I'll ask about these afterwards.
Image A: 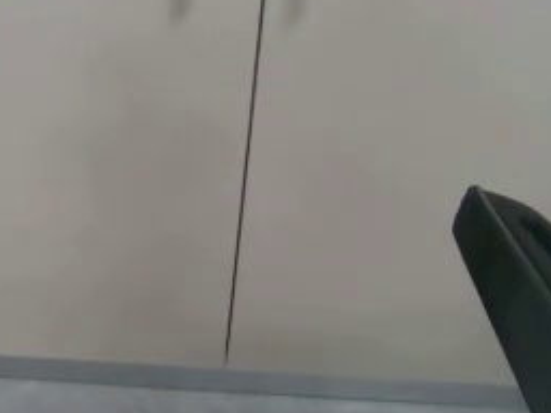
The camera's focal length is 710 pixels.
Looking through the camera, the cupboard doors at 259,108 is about 566 mm away.
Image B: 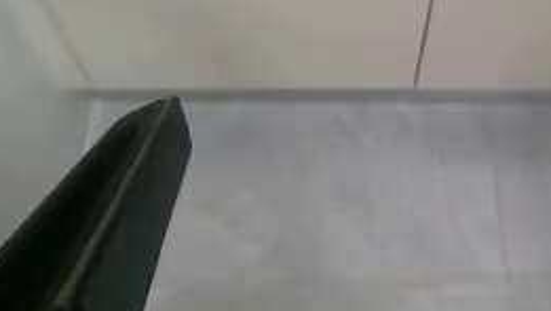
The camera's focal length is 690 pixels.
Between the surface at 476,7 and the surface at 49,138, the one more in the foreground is the surface at 476,7.
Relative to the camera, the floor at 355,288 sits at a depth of 873 mm.
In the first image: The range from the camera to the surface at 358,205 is 633 mm.
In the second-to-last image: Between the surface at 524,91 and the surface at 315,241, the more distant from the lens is the surface at 315,241.
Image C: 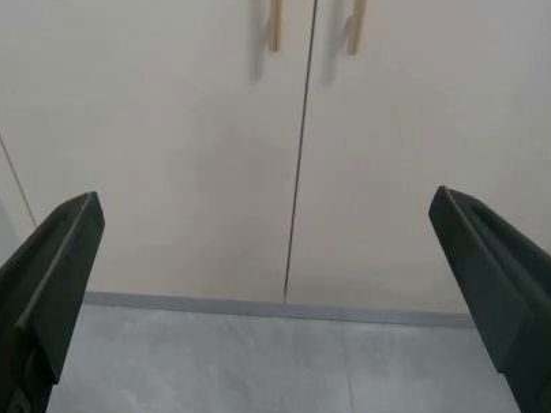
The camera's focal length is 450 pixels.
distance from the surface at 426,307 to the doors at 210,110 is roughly 493 mm
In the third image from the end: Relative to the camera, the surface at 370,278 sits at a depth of 691 mm.
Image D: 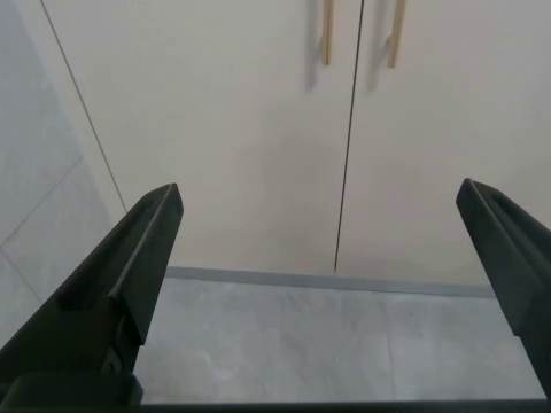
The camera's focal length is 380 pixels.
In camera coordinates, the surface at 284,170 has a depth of 608 mm.
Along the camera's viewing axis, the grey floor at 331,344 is 778 mm out.
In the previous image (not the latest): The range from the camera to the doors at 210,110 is 542 mm.
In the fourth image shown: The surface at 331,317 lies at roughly 824 mm from the camera.
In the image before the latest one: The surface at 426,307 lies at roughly 767 mm from the camera.
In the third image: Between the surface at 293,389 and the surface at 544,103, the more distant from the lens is the surface at 293,389.
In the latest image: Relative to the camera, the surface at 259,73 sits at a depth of 508 mm.
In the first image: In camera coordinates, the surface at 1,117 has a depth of 556 mm.
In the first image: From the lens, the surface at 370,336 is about 743 mm away.
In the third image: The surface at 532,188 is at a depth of 604 mm.
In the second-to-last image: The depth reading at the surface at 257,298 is 767 mm.
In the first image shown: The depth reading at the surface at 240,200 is 625 mm.
